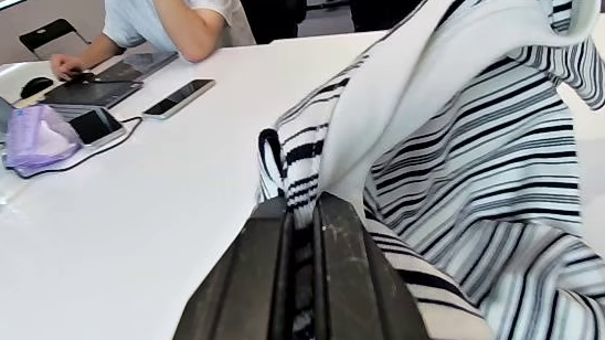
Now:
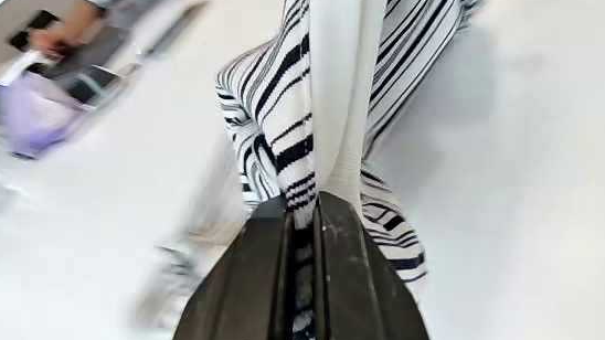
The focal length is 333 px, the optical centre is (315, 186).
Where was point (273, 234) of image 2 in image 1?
on the gripper
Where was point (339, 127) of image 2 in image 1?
moved
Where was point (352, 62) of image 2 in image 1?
moved
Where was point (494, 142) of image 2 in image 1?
hidden
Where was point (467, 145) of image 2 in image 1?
hidden
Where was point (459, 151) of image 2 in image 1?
hidden
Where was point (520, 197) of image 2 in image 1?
hidden
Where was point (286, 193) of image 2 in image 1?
on the gripper
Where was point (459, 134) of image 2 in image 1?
hidden
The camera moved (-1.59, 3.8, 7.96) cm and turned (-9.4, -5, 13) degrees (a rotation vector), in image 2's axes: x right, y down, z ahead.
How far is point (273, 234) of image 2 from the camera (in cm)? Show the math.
Match in image 1: it moves with the camera, so can't triangulate
Depth ~ 7.1 cm
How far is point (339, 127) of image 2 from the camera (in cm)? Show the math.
Match in image 1: it moved, so can't triangulate
Depth ~ 9.2 cm
